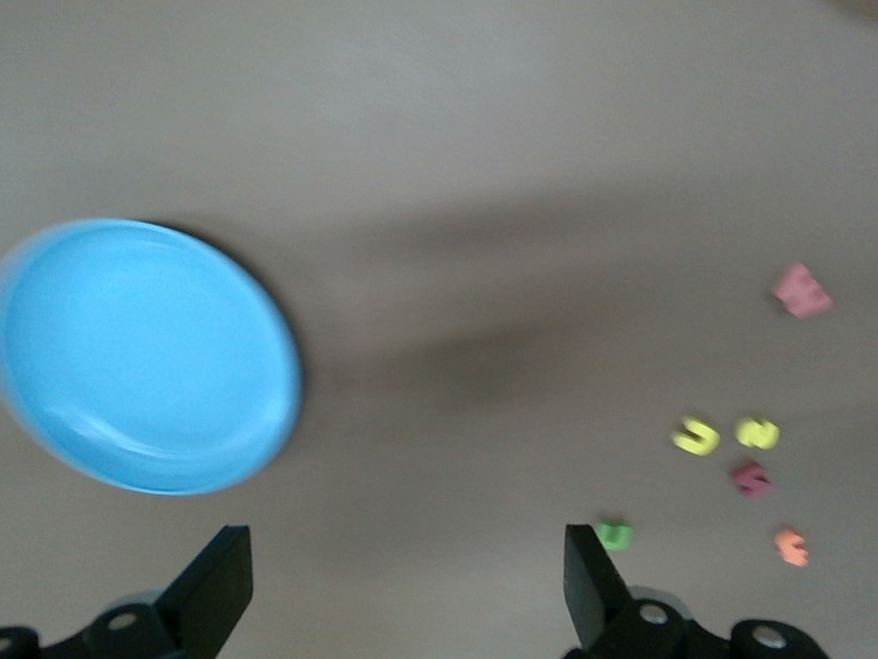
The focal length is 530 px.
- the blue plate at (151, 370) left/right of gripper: left
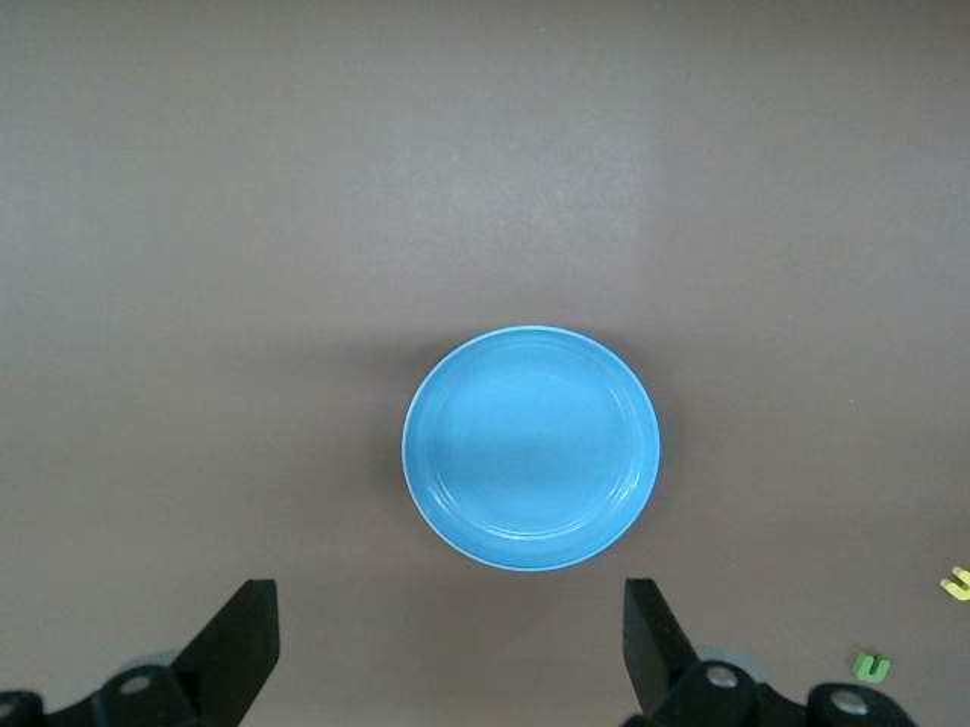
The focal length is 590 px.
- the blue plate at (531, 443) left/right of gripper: right
